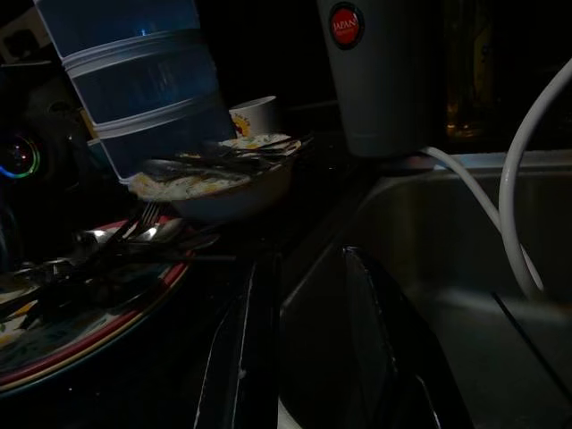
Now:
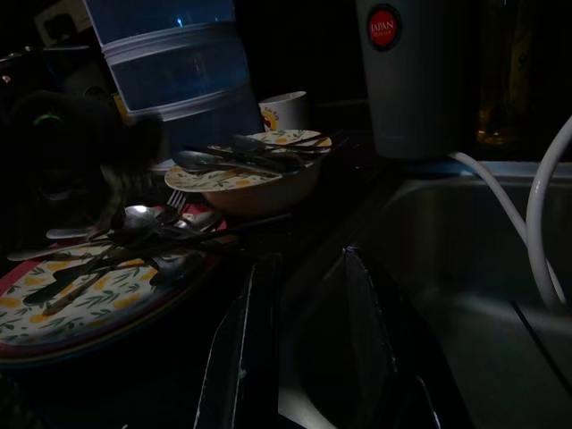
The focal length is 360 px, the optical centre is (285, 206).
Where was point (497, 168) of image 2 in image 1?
[468, 161]
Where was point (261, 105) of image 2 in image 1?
[231, 111]
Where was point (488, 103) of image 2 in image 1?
[455, 96]
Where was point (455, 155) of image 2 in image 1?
[427, 151]
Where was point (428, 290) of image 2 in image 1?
[410, 288]
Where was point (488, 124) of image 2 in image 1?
[456, 118]
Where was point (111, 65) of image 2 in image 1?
[73, 78]
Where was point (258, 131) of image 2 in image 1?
[230, 138]
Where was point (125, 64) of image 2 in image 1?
[88, 76]
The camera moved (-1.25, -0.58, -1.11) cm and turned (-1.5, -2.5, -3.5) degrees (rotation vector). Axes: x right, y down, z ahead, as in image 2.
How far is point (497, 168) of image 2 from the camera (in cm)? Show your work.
In image 1: (468, 161)
Lens distortion: small
Corrected for the turn = (468, 161) rotated by (1.5, 2.5, 3.5) degrees = (492, 162)
Shift in y = 162 - 168 = -6 px, too small to triangulate
Depth by eye ≈ 41.8 cm
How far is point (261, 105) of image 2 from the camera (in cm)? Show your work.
In image 1: (231, 111)
Lens distortion: small
Corrected for the turn = (231, 111) rotated by (1.5, 2.5, 3.5) degrees = (253, 99)
Shift in x = 253 - 261 = -8 px, too small to triangulate
Depth by eye ≈ 61.2 cm
